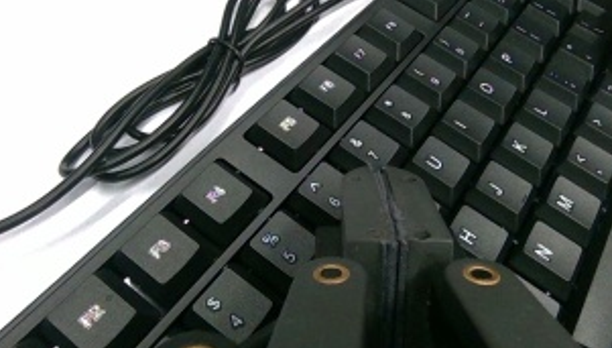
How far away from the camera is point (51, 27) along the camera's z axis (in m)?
0.174

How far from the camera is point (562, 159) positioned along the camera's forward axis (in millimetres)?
133

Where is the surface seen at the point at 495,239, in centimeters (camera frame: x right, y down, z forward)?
(5.1, 1.8, 11.5)

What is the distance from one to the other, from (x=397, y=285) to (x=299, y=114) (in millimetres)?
68

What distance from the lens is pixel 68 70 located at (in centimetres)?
16.3

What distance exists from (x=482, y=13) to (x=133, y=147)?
0.133 meters

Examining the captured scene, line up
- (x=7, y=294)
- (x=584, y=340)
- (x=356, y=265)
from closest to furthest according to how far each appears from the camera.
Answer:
(x=356, y=265) → (x=584, y=340) → (x=7, y=294)

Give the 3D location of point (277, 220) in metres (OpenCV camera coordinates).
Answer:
(-0.007, 0.012, 0.112)

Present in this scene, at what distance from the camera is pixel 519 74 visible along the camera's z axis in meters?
0.148

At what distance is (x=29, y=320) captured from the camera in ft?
0.328

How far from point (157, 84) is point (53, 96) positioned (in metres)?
0.038

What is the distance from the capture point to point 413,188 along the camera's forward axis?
0.091 metres

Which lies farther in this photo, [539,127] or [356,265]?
[539,127]

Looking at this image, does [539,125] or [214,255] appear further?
[539,125]

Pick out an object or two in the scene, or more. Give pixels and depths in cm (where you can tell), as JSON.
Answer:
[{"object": "coiled cable", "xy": [204, 64]}, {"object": "keys", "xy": [478, 114], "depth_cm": 13.6}]

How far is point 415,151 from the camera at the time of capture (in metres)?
0.135

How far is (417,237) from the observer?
75mm
